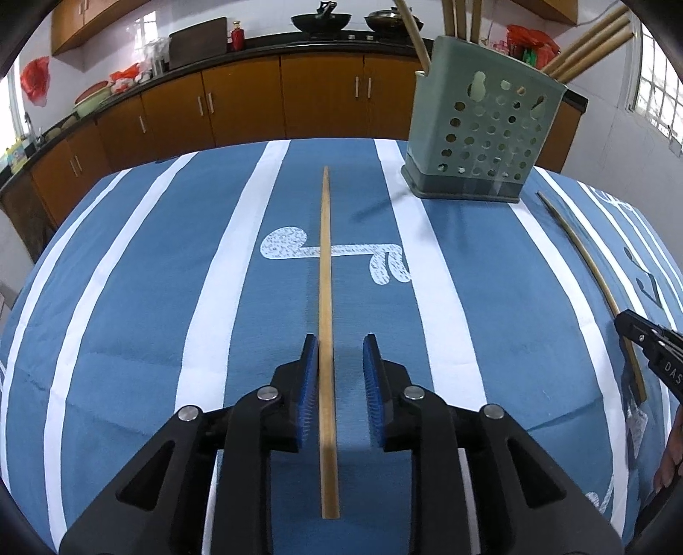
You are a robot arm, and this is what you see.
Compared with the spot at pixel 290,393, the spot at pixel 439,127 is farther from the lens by 0.093 m.
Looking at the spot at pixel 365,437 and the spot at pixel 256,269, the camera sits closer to the spot at pixel 365,437.
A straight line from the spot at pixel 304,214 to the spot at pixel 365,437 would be 0.162 m long.
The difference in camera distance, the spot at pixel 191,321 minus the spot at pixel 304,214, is -0.064 m.
